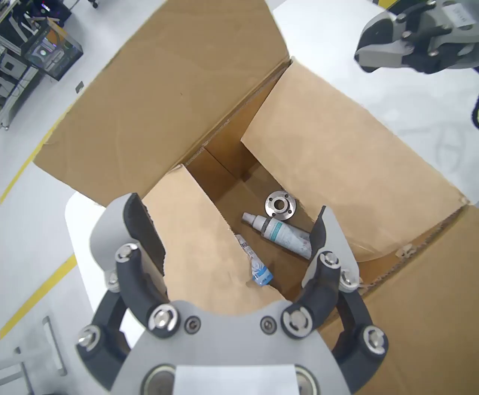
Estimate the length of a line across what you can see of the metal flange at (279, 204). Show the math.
Physical size: about 5.4 cm
Endpoints: (265, 199), (295, 210)
Size in pixels = sqrt((295 - 265)^2 + (210 - 199)^2) = 32 px
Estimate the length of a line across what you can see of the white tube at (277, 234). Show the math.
Physical size: about 3.8 cm
Endpoints: (274, 242), (284, 222)
Size in pixels = sqrt((284 - 274)^2 + (242 - 222)^2) = 22 px
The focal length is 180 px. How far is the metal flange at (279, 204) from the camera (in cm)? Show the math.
Distance from the camera = focal length * physical size / size in pixels = 180 * 5.4 / 32 = 30.4 cm
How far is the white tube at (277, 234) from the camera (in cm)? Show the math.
Distance from the camera = focal length * physical size / size in pixels = 180 * 3.8 / 22 = 31.1 cm
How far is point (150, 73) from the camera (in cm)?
17.3
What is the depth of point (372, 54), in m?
0.175
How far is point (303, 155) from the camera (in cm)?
22.3
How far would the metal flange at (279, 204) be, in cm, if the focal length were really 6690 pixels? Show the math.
Distance from the camera = focal length * physical size / size in pixels = 6690 * 5.4 / 32 = 1128.9 cm
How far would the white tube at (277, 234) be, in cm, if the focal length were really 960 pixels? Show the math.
Distance from the camera = focal length * physical size / size in pixels = 960 * 3.8 / 22 = 165.8 cm
